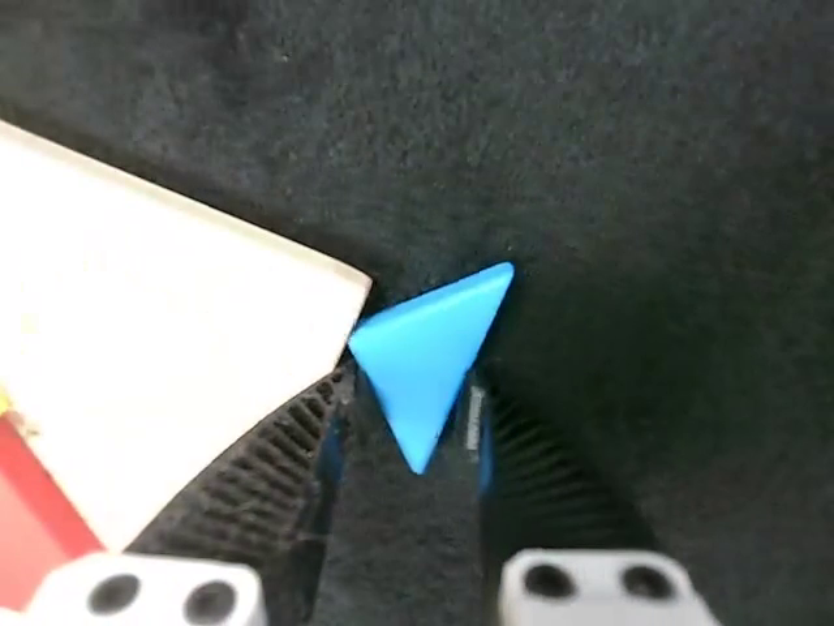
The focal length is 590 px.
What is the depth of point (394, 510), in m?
0.140
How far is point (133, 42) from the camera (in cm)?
10.5
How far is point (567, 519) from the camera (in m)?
0.087
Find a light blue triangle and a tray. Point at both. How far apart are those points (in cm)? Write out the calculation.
Light blue triangle: pixel (430, 341), depth ≈ 11.6 cm
Tray: pixel (157, 301), depth ≈ 11.9 cm
Gap in the image plane ≈ 5.6 cm
Depth gap = 11.9 − 11.6 = 0.3 cm
Total distance = √(gap in the image plane² + depth gap²) = √(5.6² + 0.3²) = 5.6 cm
